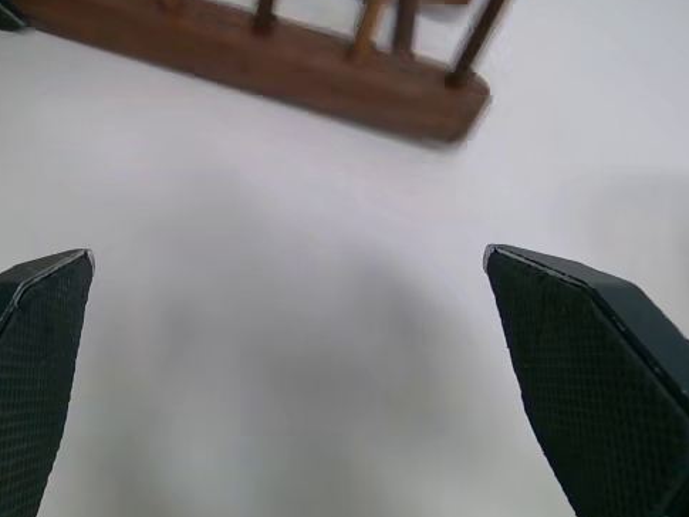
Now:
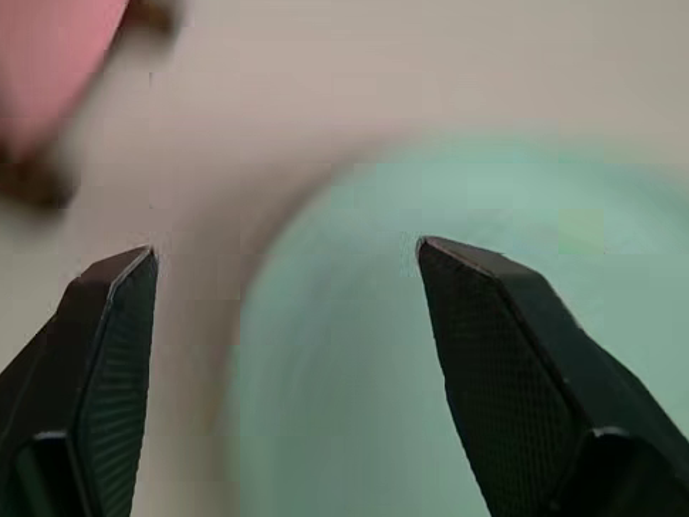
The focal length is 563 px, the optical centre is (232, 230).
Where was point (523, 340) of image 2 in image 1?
on the gripper
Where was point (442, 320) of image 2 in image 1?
on the gripper
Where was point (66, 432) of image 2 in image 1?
on the gripper
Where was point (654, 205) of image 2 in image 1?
out of view
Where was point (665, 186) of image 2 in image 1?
out of view
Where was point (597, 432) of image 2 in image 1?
on the gripper
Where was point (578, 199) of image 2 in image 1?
out of view
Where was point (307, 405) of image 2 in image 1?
out of view
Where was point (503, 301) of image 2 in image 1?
on the gripper
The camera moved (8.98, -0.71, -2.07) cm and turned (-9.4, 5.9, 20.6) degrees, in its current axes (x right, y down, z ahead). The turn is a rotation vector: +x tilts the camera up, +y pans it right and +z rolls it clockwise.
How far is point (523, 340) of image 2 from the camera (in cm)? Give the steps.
Match in image 1: it moves with the camera, so can't triangulate
Depth by eye ~ 6.7 cm
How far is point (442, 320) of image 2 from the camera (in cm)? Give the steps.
Match in image 1: it moves with the camera, so can't triangulate
Depth by eye ~ 9.2 cm
